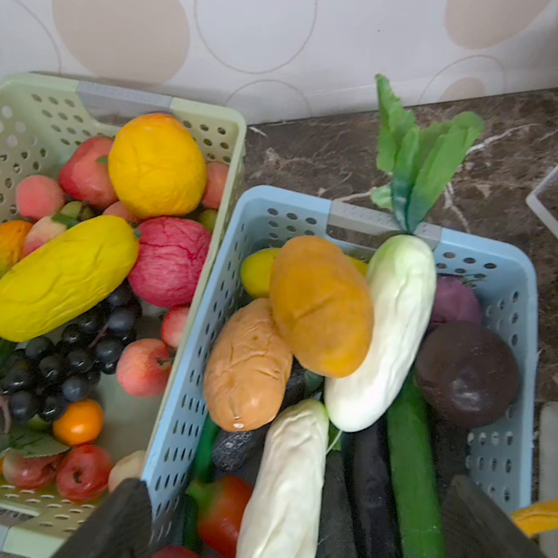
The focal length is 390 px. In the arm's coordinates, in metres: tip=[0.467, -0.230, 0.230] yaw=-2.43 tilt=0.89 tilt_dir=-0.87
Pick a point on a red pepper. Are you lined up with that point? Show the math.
Red pepper: pixel (220, 496)
Going straight down, the gripper lands at: (286, 486)
Error right in the image ≈ -0.043 m
Error up in the image ≈ -0.007 m
Image right, in the arm's axes = (cos(yaw), sin(yaw)) = (cos(-2.43), sin(-2.43)) = (-0.757, -0.653)
Image up, in the arm's axes = (-sin(yaw), cos(yaw)) = (0.653, -0.757)
Move = error right × image right + error up × image up = -0.043 × (-0.757, -0.653) + (-0.007) × (0.653, -0.757) = (0.028, 0.033) m
New position = tip + move = (0.467, -0.230) + (0.028, 0.033) = (0.495, -0.197) m
Distance to move = √(0.028² + 0.033²) = 0.043 m
Lined up (within 0.02 m)? 0.043 ≥ 0.02, so no
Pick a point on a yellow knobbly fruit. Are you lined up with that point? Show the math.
Yellow knobbly fruit: pixel (156, 159)
Going straight down, the gripper lands at: (286, 486)
Error right in the image ≈ -0.095 m
Error up in the image ≈ 0.199 m
Image right, in the arm's axes = (cos(yaw), sin(yaw)) = (cos(-2.43), sin(-2.43)) = (-0.757, -0.653)
Image up, in the arm's axes = (-sin(yaw), cos(yaw)) = (0.653, -0.757)
Move = error right × image right + error up × image up = -0.095 × (-0.757, -0.653) + 0.199 × (0.653, -0.757) = (0.202, -0.089) m
New position = tip + move = (0.467, -0.230) + (0.202, -0.089) = (0.669, -0.319) m
Distance to move = √(0.202² + (-0.089)²) = 0.221 m
Lined up (within 0.02 m)? 0.221 ≥ 0.02, so no
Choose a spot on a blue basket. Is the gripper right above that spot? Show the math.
Blue basket: pixel (274, 214)
Going straight down, the gripper lands at: (286, 486)
Error right in the image ≈ -0.010 m
Error up in the image ≈ 0.172 m
Image right, in the arm's axes = (cos(yaw), sin(yaw)) = (cos(-2.43), sin(-2.43)) = (-0.757, -0.653)
Image up, in the arm's axes = (-sin(yaw), cos(yaw)) = (0.653, -0.757)
Move = error right × image right + error up × image up = -0.010 × (-0.757, -0.653) + 0.172 × (0.653, -0.757) = (0.120, -0.124) m
New position = tip + move = (0.467, -0.230) + (0.120, -0.124) = (0.587, -0.354) m
Distance to move = √(0.120² + (-0.124)²) = 0.173 m
Lined up (within 0.02 m)? 0.173 ≥ 0.02, so no
